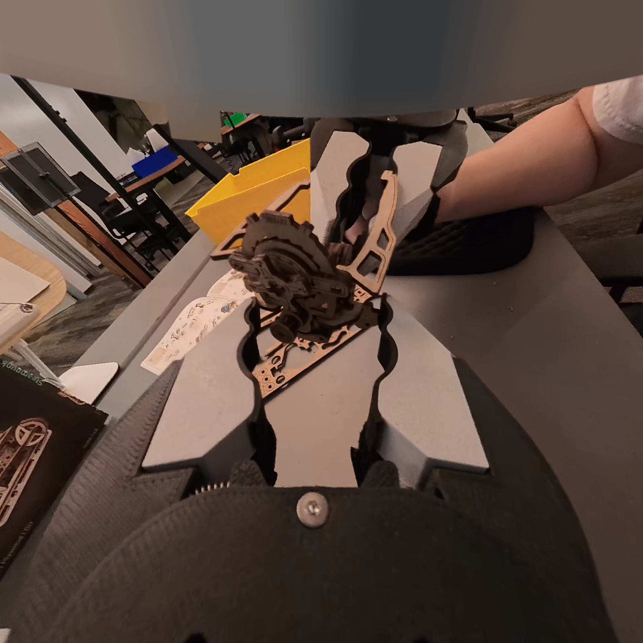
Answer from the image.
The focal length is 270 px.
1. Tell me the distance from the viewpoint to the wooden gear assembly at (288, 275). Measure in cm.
10.9 cm
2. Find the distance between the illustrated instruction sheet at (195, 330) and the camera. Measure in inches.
16.0 in
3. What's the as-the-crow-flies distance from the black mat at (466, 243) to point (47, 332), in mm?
4371 mm
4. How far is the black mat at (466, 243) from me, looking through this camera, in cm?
28.7 cm
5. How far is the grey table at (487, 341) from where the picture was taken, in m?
0.225 m
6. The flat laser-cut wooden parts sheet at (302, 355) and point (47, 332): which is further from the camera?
point (47, 332)
